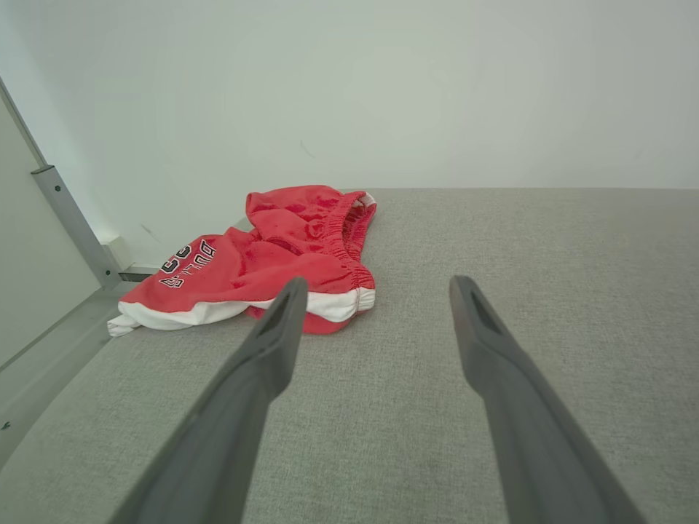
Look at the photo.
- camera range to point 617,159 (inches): 21.9
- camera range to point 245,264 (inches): 12.8
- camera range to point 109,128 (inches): 31.2
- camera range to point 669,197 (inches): 14.7
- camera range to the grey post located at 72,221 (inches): 32.8
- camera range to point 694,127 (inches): 19.8
